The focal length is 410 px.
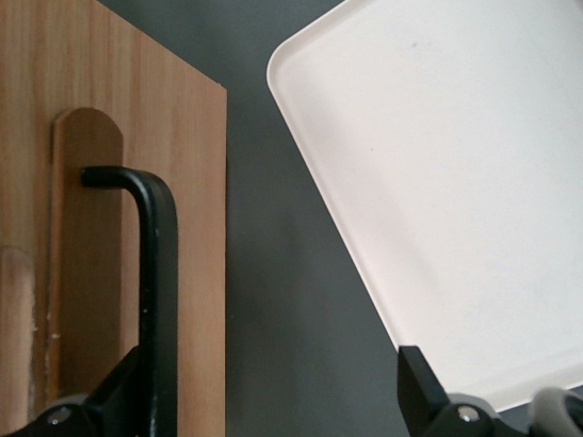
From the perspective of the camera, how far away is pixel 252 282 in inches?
16.86

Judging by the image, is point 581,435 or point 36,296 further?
point 36,296

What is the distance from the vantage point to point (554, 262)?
0.33 meters

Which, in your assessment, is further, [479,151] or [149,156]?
[479,151]

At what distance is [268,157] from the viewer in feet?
1.39

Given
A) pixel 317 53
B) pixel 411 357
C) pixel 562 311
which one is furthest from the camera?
pixel 317 53

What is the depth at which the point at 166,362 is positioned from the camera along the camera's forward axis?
0.432ft

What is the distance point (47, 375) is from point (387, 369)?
30.9 cm

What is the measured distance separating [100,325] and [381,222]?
0.28 meters

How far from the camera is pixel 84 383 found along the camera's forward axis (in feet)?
0.48

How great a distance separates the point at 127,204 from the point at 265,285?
26.5cm

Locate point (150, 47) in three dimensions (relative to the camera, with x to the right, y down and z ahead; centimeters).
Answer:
(-7.0, -8.6, 20.4)

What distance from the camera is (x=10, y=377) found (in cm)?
13.0

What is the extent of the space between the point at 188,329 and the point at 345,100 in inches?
10.64

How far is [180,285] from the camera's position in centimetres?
21.2

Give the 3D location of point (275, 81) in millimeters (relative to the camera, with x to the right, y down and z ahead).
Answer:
(-16, -140, 418)

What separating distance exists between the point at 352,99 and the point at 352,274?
0.17 meters

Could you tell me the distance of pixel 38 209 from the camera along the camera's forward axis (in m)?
0.14

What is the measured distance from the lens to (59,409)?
10.2cm

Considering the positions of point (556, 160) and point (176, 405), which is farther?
point (556, 160)

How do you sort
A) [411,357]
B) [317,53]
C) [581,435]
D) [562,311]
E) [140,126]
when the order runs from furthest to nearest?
[317,53]
[562,311]
[140,126]
[411,357]
[581,435]

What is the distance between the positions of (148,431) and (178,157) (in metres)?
0.14

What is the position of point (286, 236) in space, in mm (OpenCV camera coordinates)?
(-5, 18, 415)
